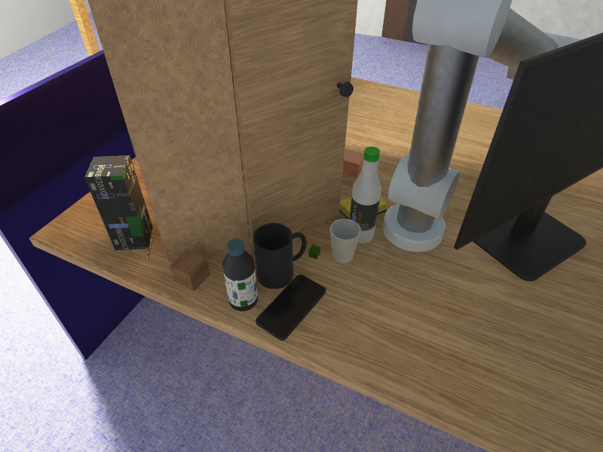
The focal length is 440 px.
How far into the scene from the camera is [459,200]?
1.11 meters

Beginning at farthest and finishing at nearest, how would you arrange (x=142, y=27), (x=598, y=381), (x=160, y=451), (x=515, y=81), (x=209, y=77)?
(x=160, y=451), (x=598, y=381), (x=209, y=77), (x=142, y=27), (x=515, y=81)

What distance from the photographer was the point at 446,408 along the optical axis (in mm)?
728

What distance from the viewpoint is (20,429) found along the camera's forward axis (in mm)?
1284

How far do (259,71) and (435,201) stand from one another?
43.0 cm

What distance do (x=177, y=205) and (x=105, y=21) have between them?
343mm

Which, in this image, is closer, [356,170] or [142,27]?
[142,27]

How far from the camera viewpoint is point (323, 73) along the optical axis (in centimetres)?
77.4

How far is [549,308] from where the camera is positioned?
34.42 inches

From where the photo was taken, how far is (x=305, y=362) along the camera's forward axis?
2.605ft

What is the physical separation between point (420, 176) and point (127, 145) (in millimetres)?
887

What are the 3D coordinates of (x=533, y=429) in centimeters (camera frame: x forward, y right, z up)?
(70.5, 37.2, -32.6)

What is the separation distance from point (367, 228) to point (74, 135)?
78.6cm

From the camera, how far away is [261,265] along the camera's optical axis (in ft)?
2.84

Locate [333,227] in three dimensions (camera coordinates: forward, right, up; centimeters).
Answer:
(93.7, 6.8, -0.4)

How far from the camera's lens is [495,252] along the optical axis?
0.97 meters

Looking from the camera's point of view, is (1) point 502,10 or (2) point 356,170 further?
(2) point 356,170
